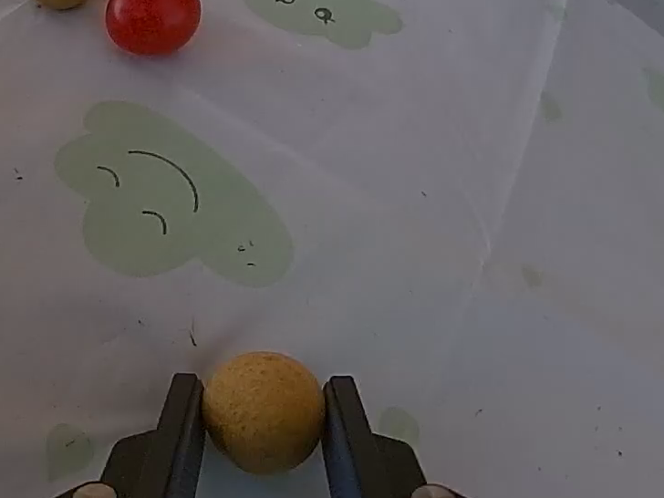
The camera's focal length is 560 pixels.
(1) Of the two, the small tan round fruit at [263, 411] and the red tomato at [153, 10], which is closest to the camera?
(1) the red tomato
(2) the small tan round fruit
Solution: (2)
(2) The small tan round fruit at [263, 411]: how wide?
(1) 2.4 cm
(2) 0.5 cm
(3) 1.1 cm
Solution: (1)
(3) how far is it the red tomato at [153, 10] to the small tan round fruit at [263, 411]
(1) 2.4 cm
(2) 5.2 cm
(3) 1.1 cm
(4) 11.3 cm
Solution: (4)
